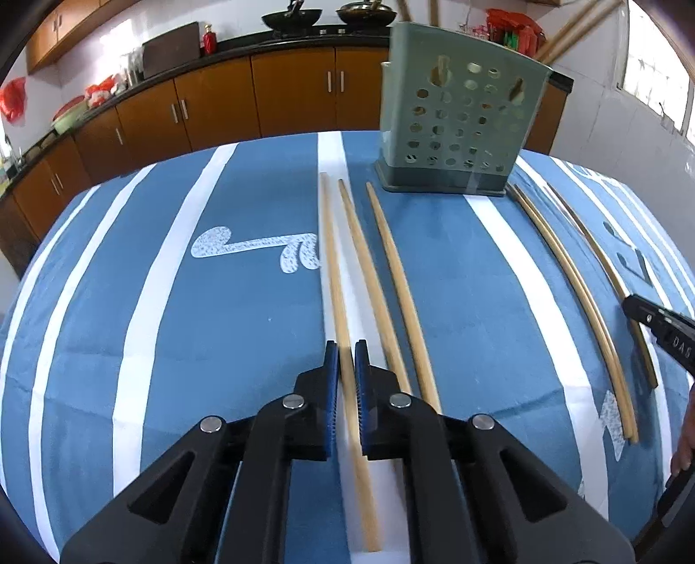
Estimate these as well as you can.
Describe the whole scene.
Several thin wooden sticks, resembling chopsticks, lie on a blue and white striped cloth in front of a grey-green holder with holes in it. A black gripper reaches in from the bottom, and part of another black tool is visible at the right. Behind the table are brown cabinets and a dark counter with pans on it.

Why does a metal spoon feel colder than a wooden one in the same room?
Metal conducts heat away from your hand faster than wood does.

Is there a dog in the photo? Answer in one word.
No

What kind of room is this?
It looks like a kitchen, with cabinets and pans on a counter.

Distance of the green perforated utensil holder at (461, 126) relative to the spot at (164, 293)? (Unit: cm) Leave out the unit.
24.5

